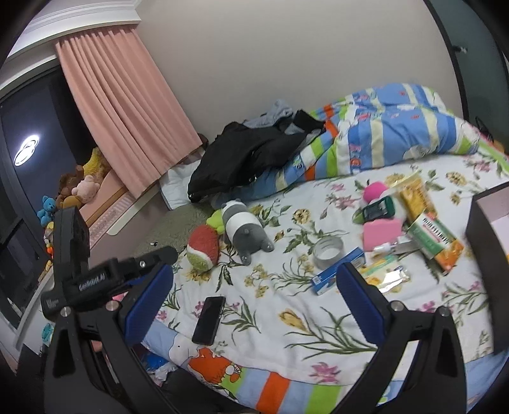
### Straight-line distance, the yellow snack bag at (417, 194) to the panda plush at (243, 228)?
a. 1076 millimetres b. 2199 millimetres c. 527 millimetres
c

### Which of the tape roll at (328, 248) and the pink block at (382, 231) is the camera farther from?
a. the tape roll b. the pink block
a

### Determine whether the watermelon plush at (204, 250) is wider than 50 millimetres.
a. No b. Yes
b

